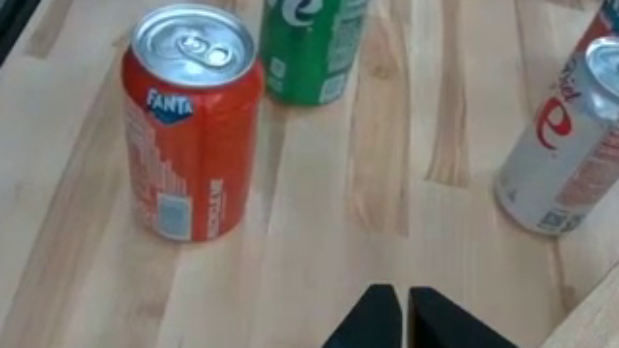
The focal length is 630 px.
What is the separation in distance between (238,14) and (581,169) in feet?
0.92

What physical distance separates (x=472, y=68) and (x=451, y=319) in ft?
1.46

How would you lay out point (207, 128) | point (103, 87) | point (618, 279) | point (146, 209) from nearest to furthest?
1. point (618, 279)
2. point (207, 128)
3. point (146, 209)
4. point (103, 87)

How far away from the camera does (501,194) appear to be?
0.41m

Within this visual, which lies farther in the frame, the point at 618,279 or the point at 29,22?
the point at 29,22

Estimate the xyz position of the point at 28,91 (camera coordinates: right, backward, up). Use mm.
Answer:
(-177, -414, 51)

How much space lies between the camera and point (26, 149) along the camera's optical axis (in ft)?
1.27

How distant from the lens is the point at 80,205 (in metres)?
0.37

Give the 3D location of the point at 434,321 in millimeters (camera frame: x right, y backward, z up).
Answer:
(18, -87, -21)

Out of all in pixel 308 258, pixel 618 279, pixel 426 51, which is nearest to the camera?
pixel 618 279

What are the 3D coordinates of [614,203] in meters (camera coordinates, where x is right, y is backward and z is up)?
(0.220, -0.437, -0.021)

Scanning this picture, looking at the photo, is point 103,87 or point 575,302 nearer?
point 575,302

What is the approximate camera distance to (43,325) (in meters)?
0.32

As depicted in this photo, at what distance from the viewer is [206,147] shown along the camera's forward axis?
0.30 metres

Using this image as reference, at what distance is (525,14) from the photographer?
567 millimetres

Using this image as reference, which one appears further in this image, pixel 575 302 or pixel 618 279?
pixel 575 302

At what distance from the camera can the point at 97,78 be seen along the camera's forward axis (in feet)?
1.42

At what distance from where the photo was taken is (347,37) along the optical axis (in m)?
0.40

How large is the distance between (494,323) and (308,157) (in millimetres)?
158

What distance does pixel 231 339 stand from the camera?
1.087 ft

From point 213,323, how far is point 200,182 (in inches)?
3.07

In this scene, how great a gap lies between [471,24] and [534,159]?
210mm

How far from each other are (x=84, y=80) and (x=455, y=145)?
0.840 feet
